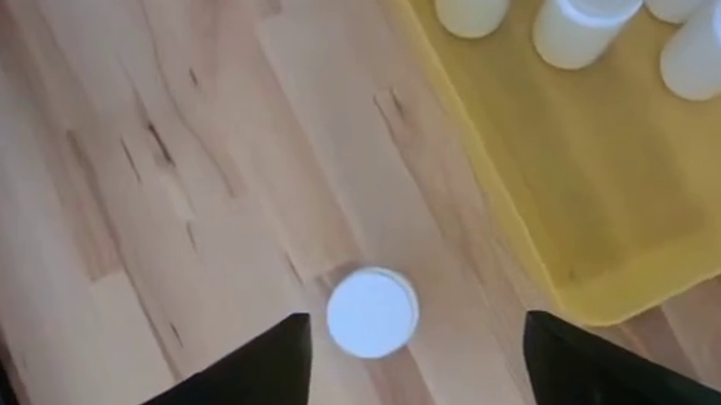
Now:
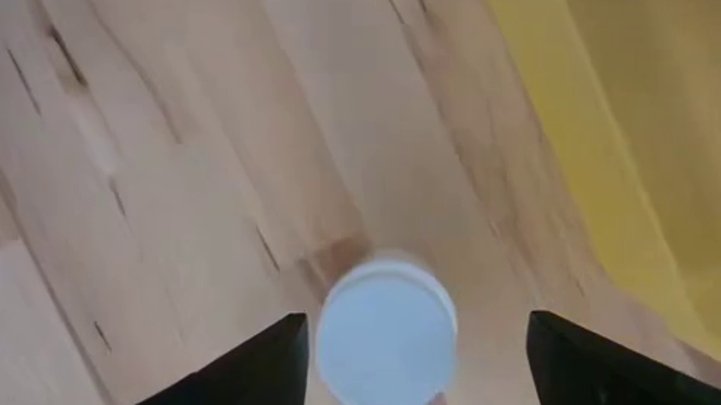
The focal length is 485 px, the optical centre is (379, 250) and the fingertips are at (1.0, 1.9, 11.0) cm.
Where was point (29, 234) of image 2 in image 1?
[128, 265]
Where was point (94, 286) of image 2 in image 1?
[173, 300]
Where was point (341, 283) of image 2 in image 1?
[342, 284]
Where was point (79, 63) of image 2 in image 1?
[168, 147]
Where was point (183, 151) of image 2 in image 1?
[237, 204]
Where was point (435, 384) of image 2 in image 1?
[401, 339]
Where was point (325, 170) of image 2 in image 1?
[334, 215]
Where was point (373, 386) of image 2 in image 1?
[360, 336]
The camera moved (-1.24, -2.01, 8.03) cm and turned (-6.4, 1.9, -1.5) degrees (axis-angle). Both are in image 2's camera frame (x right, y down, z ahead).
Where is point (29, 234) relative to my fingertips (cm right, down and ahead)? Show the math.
Same point in image 1: (128, 265)
Lens distortion: small
Without the rotation = (128, 265) rotated by (6.4, -1.9, 1.5) degrees = (107, 204)
Disparity in x = 107 - 29 = 78 px
Pixels from centre = 107 - 379 = -272 px
Depth = (focal length * move right - pixels from centre * move ahead) / disparity = (485 * (-1.24) - (-272) * 8.03) / 78 = (-601.4 - (-2184.16)) / 78 = 1582.76 / 78 = 20.3 cm
Right of the camera: about -14.9 cm
Down from the camera: about -0.7 cm
Offset = (right, down, depth) - fingertips = (-14.9, -0.7, 20.3) - (1.0, 1.9, 11.0) = (-15.9, -2.6, 9.3) cm
Is that point where the fingertips would close? no
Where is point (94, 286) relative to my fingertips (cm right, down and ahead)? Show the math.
Same point in image 1: (173, 300)
Lens distortion: small
Without the rotation = (173, 300) rotated by (6.4, -1.9, 1.5) degrees = (154, 240)
Disparity in x = 154 - 94 = 60 px
Pixels from centre = 154 - 379 = -225 px
Depth = (focal length * move right - pixels from centre * move ahead) / disparity = (485 * (-1.24) - (-225) * 8.03) / 60 = (-601.4 - (-1806.75)) / 60 = 1205.35 / 60 = 20.1 cm
Right of the camera = (x - centre x) * depth / focal length = (94 - 379) * 20.1 / 485 = -11.8 cm
Down from the camera = (y - centre y) * depth / focal length = (286 - 250) * 20.1 / 485 = 1.5 cm
Offset = (right, down, depth) - fingertips = (-11.8, 1.5, 20.1) - (1.0, 1.9, 11.0) = (-12.8, -0.4, 9.1) cm
Is that point where the fingertips would close? no
